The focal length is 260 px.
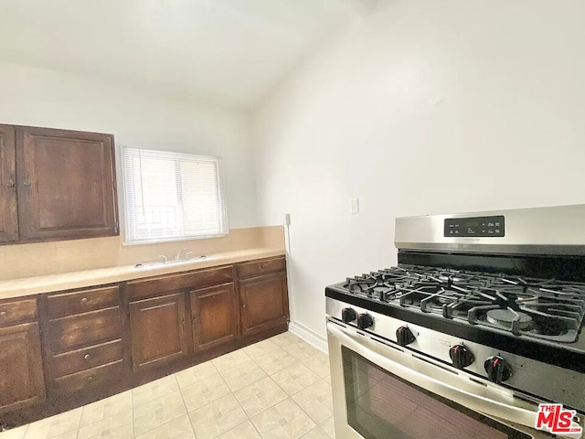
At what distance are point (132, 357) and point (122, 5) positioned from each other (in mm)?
2465

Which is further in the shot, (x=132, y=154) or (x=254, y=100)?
(x=254, y=100)

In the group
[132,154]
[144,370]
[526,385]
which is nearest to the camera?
[526,385]

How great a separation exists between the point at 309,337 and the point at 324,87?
7.63 feet

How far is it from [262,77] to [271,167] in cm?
94

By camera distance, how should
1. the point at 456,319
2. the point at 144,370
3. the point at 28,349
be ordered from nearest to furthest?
the point at 456,319 → the point at 28,349 → the point at 144,370

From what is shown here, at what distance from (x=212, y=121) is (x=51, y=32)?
4.91 ft

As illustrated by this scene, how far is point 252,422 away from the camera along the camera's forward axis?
62.8 inches

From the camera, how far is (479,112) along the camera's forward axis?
130cm

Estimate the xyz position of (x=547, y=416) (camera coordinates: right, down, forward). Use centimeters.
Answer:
(58, 45, 58)

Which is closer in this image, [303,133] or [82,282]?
[82,282]

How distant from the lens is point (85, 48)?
6.70 ft

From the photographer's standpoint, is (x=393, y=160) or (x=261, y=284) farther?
(x=261, y=284)

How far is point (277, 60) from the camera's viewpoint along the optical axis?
2.40m

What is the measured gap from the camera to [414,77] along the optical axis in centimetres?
157

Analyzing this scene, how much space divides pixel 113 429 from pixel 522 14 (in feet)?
10.2

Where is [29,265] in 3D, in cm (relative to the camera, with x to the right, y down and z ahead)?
(-220, 39, 217)

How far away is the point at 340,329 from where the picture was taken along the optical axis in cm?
113

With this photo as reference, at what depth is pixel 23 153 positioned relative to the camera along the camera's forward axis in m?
1.94

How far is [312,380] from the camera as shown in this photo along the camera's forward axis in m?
1.96

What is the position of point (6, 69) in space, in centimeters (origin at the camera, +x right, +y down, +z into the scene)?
(-237, -124, 214)

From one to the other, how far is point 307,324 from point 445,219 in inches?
69.5

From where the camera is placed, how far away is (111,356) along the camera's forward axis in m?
1.94
